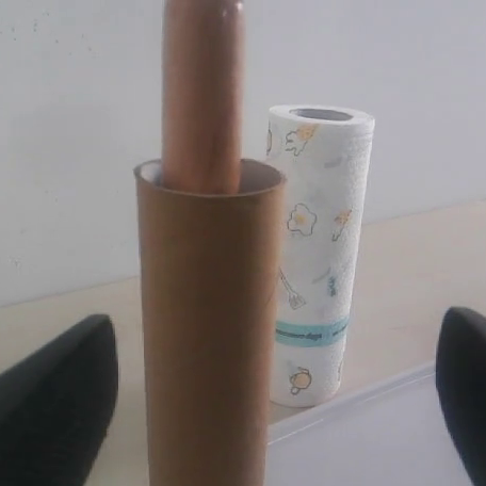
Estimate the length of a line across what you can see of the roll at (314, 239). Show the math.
Real span ≈ 25.0 cm
Opposite edges: (304, 407), (322, 106)
Span in pixels = √((322 − 304)² + (407 − 106)²) = 302 px
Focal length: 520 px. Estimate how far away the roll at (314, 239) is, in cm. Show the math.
Depth = focal length × real span / span in pixels = 520 × 25.0 / 302 = 43.0 cm
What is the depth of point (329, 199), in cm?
38.2
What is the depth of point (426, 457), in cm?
40.8
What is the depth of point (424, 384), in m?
0.486
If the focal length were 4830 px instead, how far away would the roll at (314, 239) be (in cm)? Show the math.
Depth = focal length × real span / span in pixels = 4830 × 25.0 / 302 = 399.8 cm
